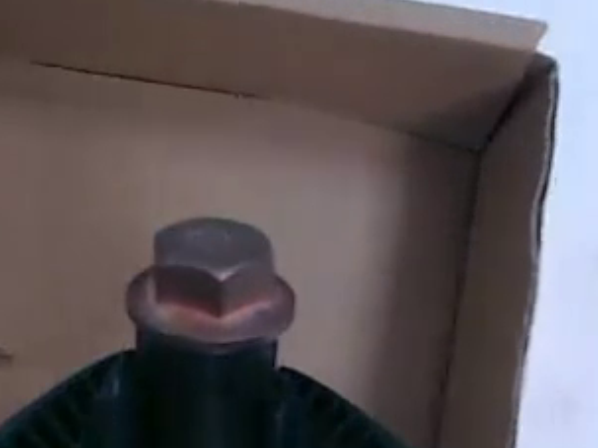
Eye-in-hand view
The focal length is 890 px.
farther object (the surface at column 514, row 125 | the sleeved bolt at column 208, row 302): The surface at column 514, row 125
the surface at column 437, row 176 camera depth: 7.4in
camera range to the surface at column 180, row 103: 7.5in
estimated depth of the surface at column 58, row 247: 7.2in
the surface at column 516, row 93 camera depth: 6.6in
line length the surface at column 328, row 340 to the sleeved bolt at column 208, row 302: 3.0in
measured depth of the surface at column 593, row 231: 7.4in
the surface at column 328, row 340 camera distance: 7.1in
